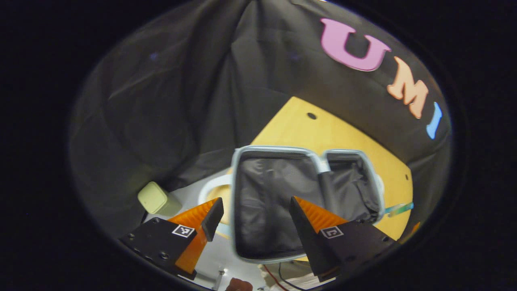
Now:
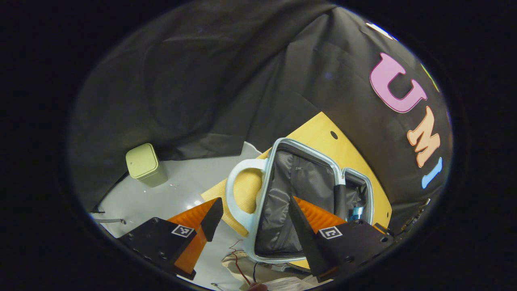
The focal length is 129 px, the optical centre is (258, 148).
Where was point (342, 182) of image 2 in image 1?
[325, 169]
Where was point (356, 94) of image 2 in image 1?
[317, 67]
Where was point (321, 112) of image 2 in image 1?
[293, 97]
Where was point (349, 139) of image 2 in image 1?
[332, 113]
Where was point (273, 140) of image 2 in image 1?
hidden
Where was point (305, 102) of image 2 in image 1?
[274, 93]
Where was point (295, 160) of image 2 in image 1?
[264, 163]
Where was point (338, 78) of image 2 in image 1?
[292, 58]
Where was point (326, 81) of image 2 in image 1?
[282, 66]
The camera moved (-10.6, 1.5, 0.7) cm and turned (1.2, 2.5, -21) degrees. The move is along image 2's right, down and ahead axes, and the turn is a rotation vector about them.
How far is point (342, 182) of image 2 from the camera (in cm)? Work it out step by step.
Match in image 1: (325, 169)
Lens distortion: too large to triangulate
Estimated depth ≈ 28.9 cm
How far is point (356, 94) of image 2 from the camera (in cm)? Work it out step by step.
Match in image 1: (317, 67)
Lens distortion: too large to triangulate
Estimated depth ≈ 45.8 cm
